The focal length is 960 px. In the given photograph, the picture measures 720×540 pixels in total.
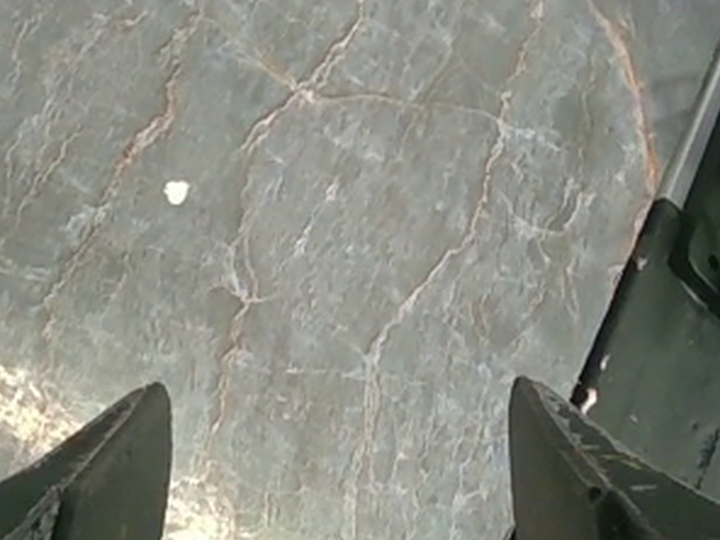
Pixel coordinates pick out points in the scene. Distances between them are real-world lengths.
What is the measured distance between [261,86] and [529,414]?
0.183 metres

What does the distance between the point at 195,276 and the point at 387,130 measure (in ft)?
0.285

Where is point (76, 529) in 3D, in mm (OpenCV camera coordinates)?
(-29, 26, 95)

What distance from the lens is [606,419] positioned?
0.336 metres

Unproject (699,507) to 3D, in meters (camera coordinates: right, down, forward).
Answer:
(0.034, 0.024, 0.094)

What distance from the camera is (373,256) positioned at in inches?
11.71

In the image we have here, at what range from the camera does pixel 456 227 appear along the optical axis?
0.319 m

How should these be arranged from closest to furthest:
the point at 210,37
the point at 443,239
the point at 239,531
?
the point at 239,531 < the point at 210,37 < the point at 443,239

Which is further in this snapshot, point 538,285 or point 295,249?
point 538,285

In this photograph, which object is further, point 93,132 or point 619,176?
point 619,176

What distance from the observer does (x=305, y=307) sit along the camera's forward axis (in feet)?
0.918

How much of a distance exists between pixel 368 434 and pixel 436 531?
38 mm

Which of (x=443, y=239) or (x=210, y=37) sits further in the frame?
(x=443, y=239)

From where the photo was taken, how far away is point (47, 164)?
0.246m

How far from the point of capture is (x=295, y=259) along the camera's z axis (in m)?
0.282

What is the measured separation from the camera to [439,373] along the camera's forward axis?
30.2cm

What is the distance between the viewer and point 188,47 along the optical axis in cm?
27.7

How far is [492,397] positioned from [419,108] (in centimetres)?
9.9

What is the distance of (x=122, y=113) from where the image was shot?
0.856ft

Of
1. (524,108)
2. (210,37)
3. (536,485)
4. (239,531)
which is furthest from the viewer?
(524,108)

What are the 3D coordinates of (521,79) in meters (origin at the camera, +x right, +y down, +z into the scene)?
(0.059, -0.070, 0.352)

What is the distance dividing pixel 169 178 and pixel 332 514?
0.344 ft

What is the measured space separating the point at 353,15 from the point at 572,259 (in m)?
0.116
